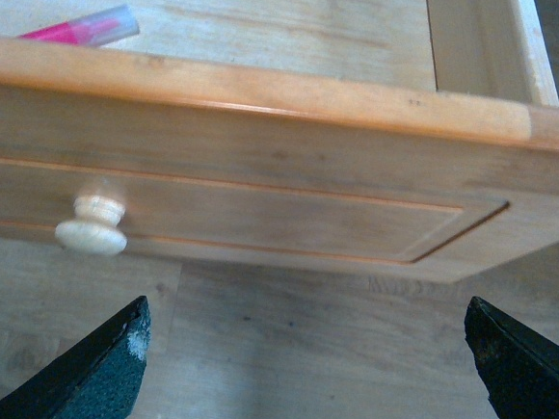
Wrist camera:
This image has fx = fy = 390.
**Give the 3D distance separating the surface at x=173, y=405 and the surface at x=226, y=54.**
About 37.1 centimetres.

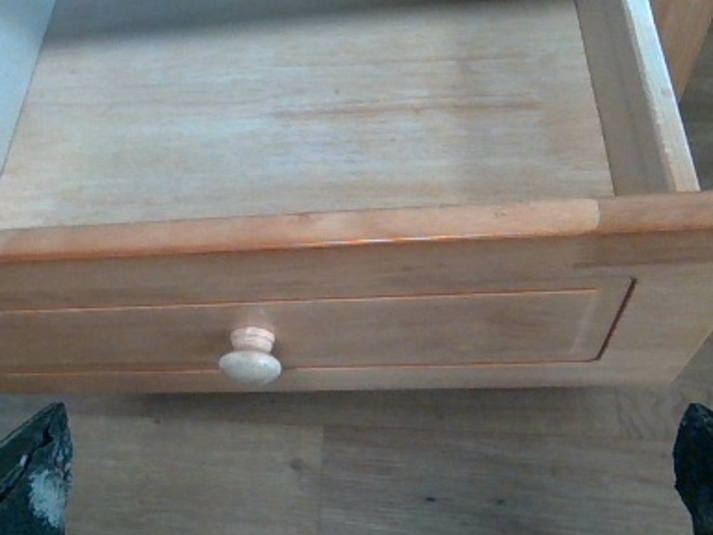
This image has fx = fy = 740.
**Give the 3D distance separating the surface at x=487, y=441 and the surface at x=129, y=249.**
About 43.1 centimetres.

